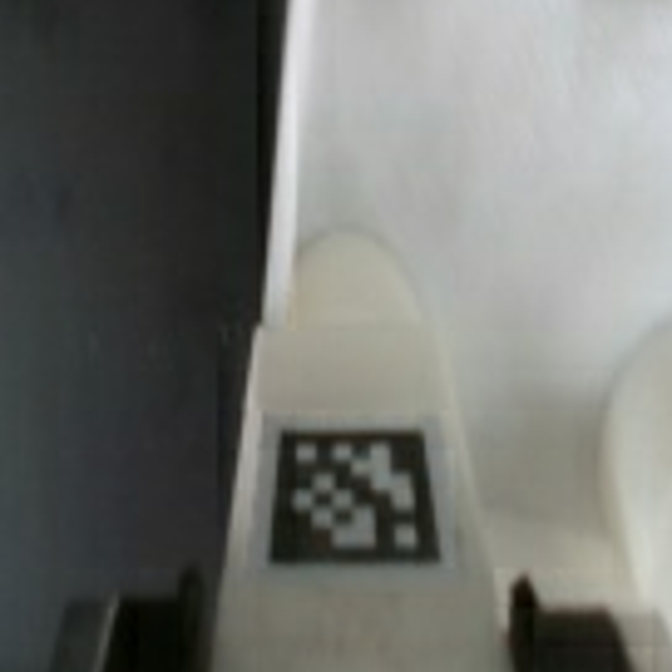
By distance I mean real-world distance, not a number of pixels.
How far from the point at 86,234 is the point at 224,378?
3.3 cm

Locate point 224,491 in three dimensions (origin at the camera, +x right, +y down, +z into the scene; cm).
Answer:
(-2.4, 1.9, 16.8)

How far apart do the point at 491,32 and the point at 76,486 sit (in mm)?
101

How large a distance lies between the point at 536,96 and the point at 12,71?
4.00 inches

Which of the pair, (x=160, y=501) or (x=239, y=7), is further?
(x=160, y=501)

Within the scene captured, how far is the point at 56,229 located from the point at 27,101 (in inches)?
0.61

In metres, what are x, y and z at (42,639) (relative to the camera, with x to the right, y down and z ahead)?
(-0.065, 0.038, 0.173)

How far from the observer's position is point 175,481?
0.167 m

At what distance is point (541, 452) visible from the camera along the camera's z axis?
165 millimetres

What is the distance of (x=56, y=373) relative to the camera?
0.530 ft

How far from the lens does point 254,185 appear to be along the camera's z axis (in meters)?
0.154

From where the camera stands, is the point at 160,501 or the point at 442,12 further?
the point at 160,501

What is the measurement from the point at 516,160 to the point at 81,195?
0.283ft

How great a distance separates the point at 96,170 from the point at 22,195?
0.61 inches

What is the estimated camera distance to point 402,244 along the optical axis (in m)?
0.155

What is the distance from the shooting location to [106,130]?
0.152m

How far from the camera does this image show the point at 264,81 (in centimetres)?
15.0

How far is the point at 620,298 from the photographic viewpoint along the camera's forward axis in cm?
15.8

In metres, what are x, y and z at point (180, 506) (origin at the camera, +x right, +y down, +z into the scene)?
(-0.033, 0.021, 0.168)

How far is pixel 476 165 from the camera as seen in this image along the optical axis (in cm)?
15.2

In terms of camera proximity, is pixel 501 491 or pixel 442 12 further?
pixel 501 491
